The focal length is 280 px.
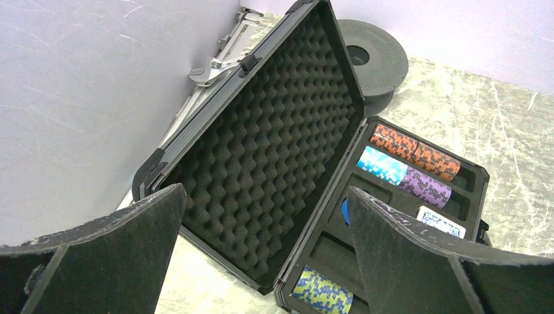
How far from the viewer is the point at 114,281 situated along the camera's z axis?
0.282 feet

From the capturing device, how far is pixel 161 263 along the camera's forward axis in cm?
12.0

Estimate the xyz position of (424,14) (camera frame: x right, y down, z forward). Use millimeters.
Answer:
(300, -290, 562)

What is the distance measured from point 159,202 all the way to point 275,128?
0.245m

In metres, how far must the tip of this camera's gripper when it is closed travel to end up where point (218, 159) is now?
0.155

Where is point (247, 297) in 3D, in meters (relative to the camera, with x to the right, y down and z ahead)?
(-0.039, 0.191, 0.386)

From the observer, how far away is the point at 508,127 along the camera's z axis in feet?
1.818

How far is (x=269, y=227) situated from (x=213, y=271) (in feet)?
0.374

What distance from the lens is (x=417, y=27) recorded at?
0.590 meters

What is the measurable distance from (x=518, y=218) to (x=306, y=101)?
411 mm

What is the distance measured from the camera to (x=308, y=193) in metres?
0.406

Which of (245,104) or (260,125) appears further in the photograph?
(260,125)

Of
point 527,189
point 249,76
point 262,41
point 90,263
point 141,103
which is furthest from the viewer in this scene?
point 527,189

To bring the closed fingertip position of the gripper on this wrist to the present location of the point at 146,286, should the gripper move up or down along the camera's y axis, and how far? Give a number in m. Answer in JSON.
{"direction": "down", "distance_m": 0.031}

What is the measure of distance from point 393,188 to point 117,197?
1.460 ft

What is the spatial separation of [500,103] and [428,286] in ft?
2.251

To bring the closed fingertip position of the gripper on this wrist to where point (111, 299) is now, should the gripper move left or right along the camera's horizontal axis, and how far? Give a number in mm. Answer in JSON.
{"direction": "left", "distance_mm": 44}

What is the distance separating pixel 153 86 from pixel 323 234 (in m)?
0.357

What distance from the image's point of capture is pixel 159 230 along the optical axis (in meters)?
0.118

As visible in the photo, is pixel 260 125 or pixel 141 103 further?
pixel 141 103

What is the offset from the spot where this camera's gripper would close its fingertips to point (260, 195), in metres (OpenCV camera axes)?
(-0.012, 0.028, 0.194)

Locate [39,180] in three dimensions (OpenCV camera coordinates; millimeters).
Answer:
(-272, 25, 321)

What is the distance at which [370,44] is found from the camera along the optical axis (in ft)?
1.779

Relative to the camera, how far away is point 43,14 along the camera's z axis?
10.42 inches

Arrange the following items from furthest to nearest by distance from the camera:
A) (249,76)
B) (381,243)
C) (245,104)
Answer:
(245,104), (249,76), (381,243)

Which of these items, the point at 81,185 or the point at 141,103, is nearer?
the point at 81,185

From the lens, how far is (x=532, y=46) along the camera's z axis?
0.541 meters
